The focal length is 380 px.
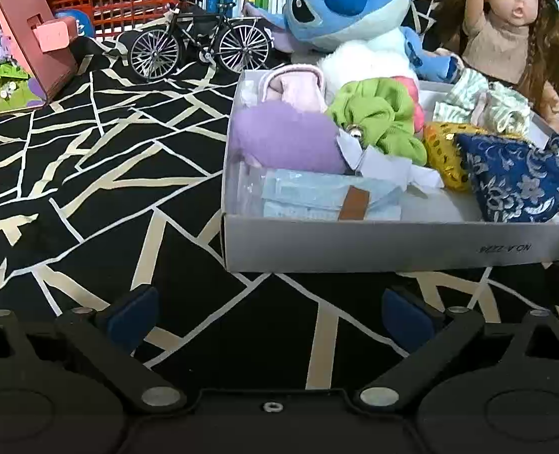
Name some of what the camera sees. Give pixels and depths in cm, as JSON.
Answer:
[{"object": "small model bicycle", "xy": [200, 39], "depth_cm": 41.2}, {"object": "black-and-cream cloth", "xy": [25, 164], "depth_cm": 24.8}]

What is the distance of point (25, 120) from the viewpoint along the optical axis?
31.8 centimetres

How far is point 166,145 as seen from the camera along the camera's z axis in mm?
276

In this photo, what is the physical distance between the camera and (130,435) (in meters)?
0.049

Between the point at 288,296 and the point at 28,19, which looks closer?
the point at 288,296

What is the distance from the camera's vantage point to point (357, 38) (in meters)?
0.361

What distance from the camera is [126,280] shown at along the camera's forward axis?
0.572 ft

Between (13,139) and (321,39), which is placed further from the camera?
(321,39)

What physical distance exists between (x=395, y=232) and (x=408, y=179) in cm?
6.9

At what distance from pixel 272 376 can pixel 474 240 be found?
4.74 inches

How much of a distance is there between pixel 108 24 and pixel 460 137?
1.496 feet

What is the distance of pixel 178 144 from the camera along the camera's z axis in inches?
10.94

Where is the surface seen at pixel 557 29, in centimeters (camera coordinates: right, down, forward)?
(35.7, -24.0, 32.2)

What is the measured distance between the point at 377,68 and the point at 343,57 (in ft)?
0.116

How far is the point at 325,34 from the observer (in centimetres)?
36.1

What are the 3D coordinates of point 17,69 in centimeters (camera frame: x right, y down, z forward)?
(-29.9, -17.3, 31.8)

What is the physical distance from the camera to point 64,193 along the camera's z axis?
0.223 meters

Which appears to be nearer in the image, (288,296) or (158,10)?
(288,296)
